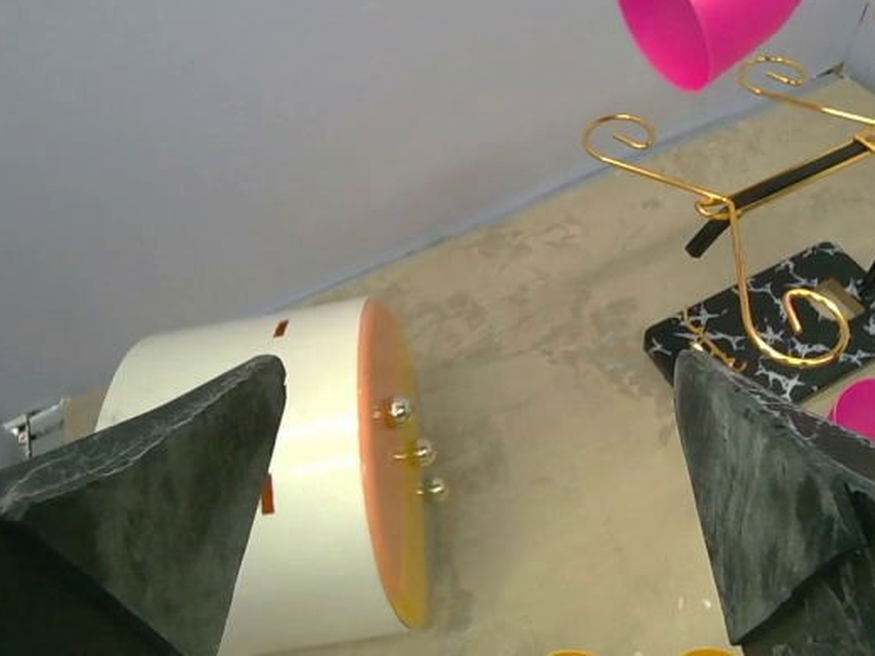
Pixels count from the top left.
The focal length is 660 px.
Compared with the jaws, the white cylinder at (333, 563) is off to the left.
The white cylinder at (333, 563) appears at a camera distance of 38 centimeters.
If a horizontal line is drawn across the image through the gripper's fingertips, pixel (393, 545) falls below it.
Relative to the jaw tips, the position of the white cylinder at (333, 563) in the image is lower.
